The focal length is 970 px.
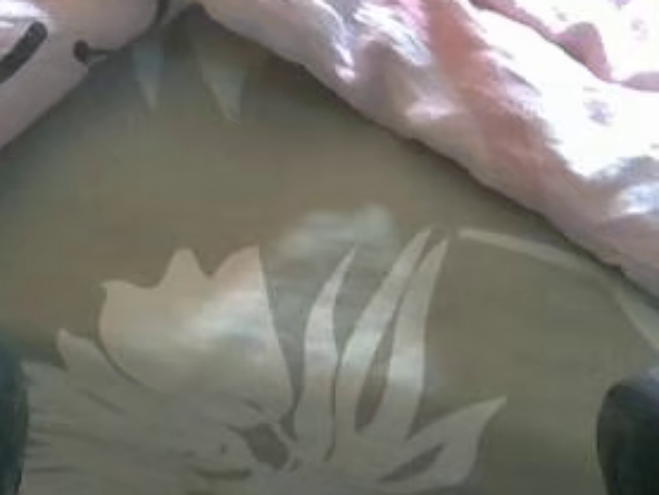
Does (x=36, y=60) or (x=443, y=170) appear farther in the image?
(x=443, y=170)

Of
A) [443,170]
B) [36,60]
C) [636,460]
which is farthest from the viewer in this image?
[443,170]

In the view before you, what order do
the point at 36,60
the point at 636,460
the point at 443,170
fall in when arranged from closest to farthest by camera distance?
1. the point at 636,460
2. the point at 36,60
3. the point at 443,170

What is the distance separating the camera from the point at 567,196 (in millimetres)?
249

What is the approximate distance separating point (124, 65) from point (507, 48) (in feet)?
0.338

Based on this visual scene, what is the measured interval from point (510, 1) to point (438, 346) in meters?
0.093

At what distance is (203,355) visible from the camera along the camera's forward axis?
259mm

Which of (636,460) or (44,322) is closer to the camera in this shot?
(636,460)

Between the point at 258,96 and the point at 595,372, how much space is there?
0.118 meters

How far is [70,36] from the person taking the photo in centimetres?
24.0

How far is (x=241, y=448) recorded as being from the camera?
0.280 m

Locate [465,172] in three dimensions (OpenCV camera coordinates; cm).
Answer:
(3.5, -1.9, 26.3)

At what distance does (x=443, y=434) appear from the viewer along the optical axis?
0.871 ft

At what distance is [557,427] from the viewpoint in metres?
0.262

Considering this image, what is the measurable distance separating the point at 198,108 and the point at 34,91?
4.7 cm

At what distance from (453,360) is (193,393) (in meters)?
0.072

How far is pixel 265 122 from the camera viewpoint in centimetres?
26.8

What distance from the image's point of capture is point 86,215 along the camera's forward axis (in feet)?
0.850

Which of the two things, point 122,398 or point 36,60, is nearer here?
point 36,60

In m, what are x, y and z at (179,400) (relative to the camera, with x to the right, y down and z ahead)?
(-0.043, 0.044, 0.268)

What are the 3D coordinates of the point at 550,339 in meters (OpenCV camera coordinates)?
(0.058, 0.025, 0.259)

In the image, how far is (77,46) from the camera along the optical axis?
9.54 inches

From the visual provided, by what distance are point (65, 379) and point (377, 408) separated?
0.090 m
